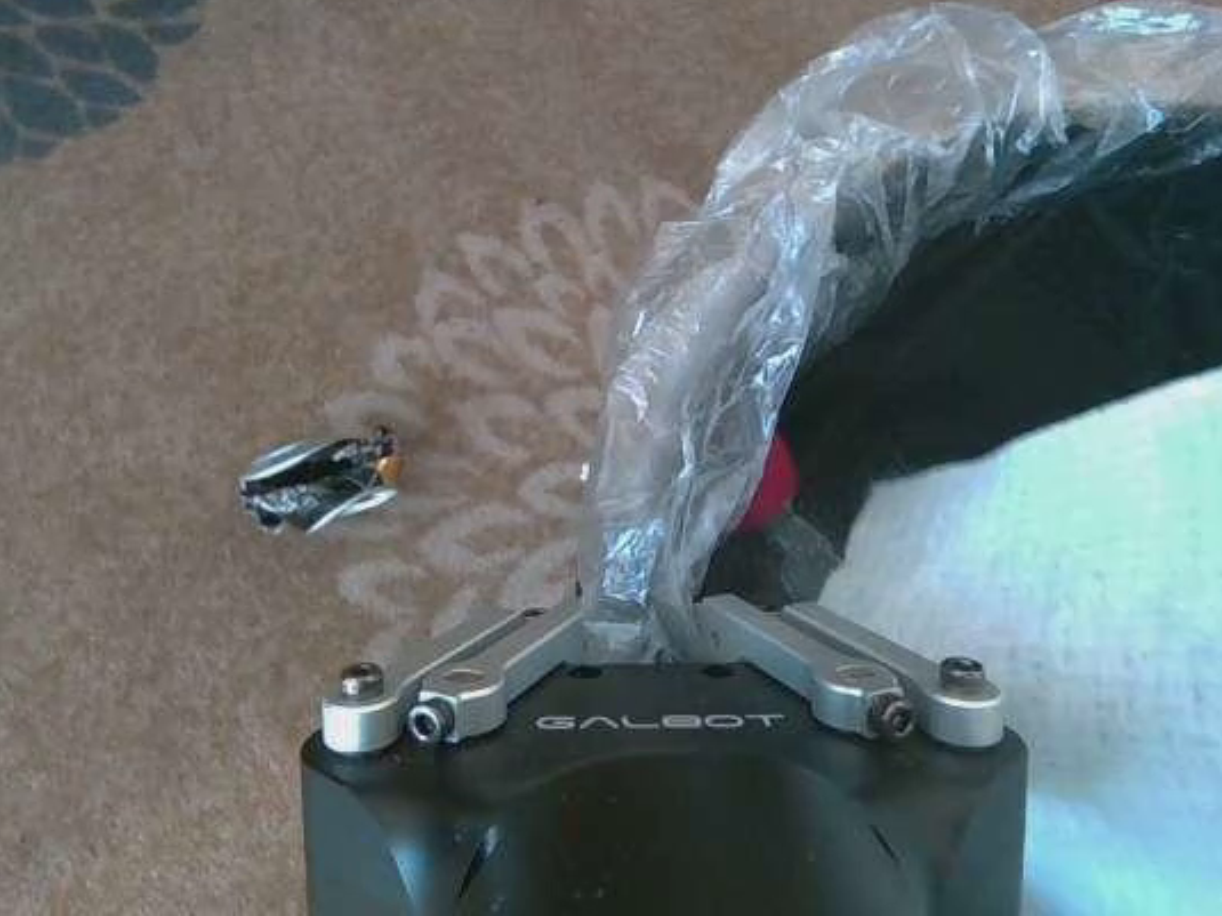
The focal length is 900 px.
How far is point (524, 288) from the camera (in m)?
0.566
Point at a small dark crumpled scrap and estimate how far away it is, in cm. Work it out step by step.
Pixel: (318, 483)
Edges: (242, 498), (399, 470)
Size in pixels = √((399 - 242)² + (498 - 470)²) = 159 px
Actual size ≈ 7.8 cm
Depth = focal length · actual size / size in pixels = 900 · 7.8 / 159 = 44.2 cm
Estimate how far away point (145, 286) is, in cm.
52.8
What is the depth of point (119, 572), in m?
0.461
